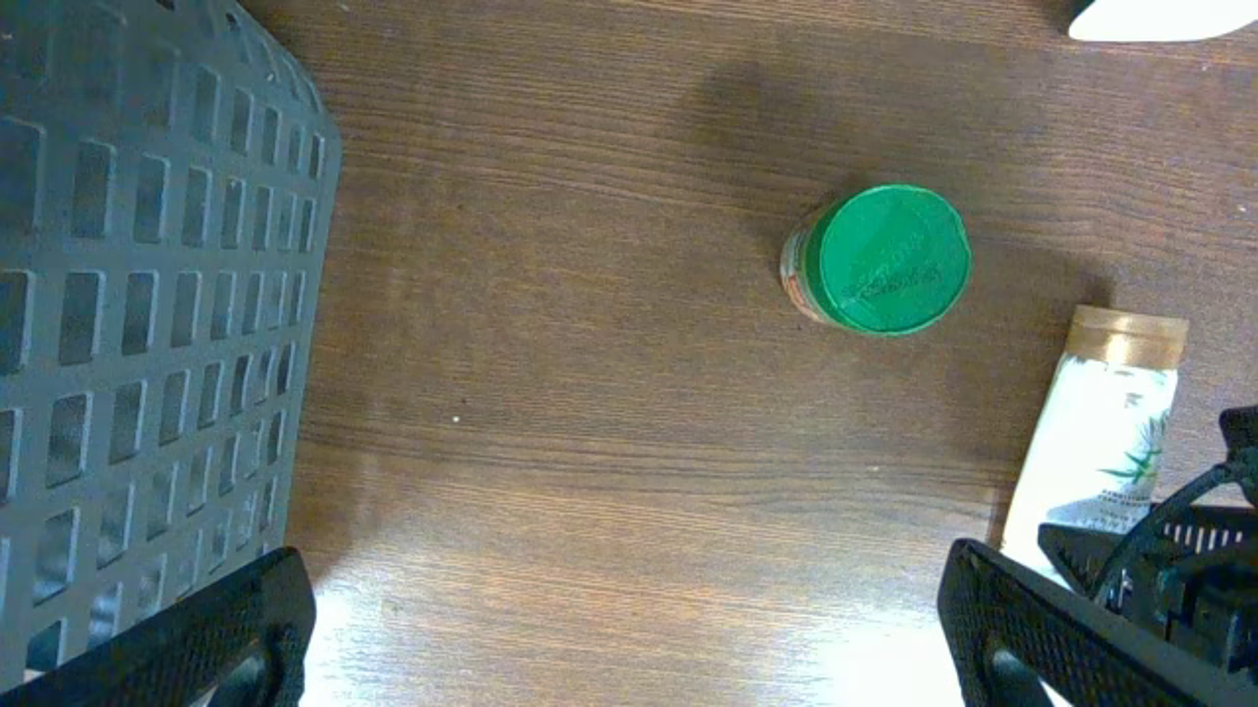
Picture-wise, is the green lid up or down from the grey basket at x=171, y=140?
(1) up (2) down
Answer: (2)
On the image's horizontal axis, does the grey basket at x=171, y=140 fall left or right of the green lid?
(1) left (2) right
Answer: (1)
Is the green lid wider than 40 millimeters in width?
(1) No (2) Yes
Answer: (2)
